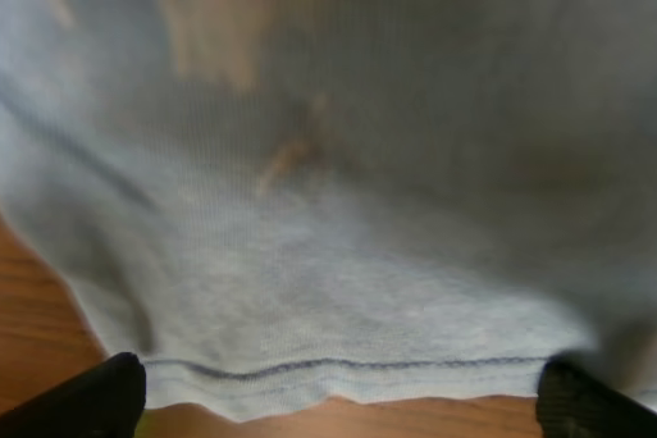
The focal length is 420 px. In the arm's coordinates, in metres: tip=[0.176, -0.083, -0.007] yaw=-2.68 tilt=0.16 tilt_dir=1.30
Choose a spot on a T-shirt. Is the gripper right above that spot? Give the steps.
T-shirt: pixel (360, 200)
Where the gripper would land: (343, 356)
Gap right in the picture ~ 0.003 m
Gap up in the picture ~ 0.043 m
Picture right, in the arm's axes = (cos(yaw), sin(yaw)) = (cos(-2.68), sin(-2.68)) = (-0.895, -0.445)
Picture up, in the arm's axes = (-sin(yaw), cos(yaw)) = (0.445, -0.895)
Move = gap right * picture right + gap up * picture up = 0.003 * (-0.895, -0.445) + 0.043 * (0.445, -0.895) = (0.016, -0.040) m
New position = tip + move = (0.176, -0.083) + (0.016, -0.040) = (0.192, -0.123) m
Distance to move = sqrt(0.016**2 + (-0.040)**2) = 0.043 m
Lined up (within 0.02 m)? 0.043 >= 0.02, so no
